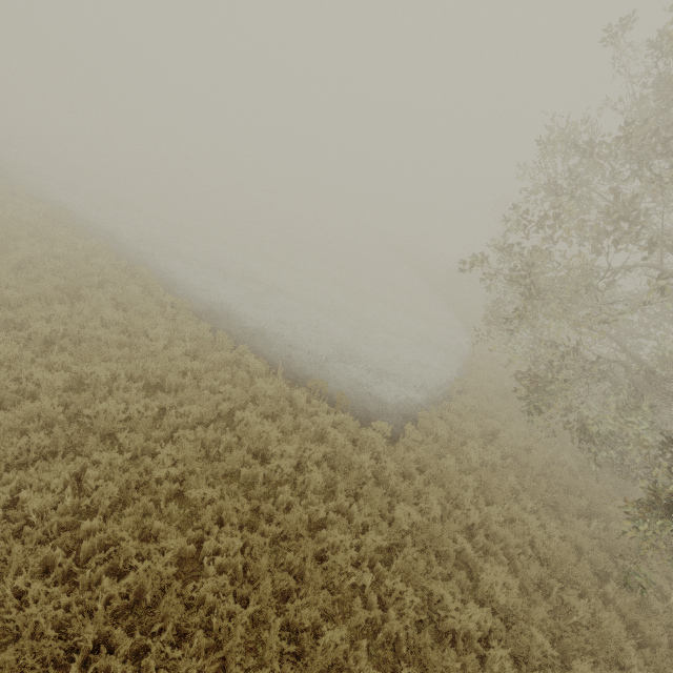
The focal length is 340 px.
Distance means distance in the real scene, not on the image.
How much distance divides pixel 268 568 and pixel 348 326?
12.6 metres

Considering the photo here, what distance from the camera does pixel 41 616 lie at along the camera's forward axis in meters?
3.70

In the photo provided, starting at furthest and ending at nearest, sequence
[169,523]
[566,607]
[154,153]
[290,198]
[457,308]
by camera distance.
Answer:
[290,198], [154,153], [457,308], [566,607], [169,523]

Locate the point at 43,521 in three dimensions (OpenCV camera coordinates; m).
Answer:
(-4.13, 2.60, 4.75)

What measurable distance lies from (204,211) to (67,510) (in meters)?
27.5

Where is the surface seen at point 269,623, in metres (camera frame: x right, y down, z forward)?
(-0.94, 4.02, 4.72)

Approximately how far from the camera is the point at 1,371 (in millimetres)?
6160

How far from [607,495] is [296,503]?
10.7m

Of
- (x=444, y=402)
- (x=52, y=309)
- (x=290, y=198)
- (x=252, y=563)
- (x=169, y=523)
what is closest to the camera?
(x=252, y=563)

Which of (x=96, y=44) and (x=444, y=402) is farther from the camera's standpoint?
(x=96, y=44)

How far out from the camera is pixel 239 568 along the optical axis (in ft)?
16.3

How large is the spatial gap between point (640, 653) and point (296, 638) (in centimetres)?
661

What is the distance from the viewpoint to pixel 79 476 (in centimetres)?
552

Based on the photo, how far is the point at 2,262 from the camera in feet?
30.4

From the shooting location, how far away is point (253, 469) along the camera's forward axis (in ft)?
21.5

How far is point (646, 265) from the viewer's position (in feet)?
32.0

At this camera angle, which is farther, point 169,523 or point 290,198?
point 290,198

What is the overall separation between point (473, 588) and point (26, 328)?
10966mm

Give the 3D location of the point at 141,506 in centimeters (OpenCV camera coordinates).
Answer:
(-309, 269, 534)

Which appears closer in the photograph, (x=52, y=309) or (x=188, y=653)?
(x=188, y=653)

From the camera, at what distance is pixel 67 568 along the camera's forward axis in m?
4.40

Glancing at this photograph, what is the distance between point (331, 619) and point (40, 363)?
7.49m
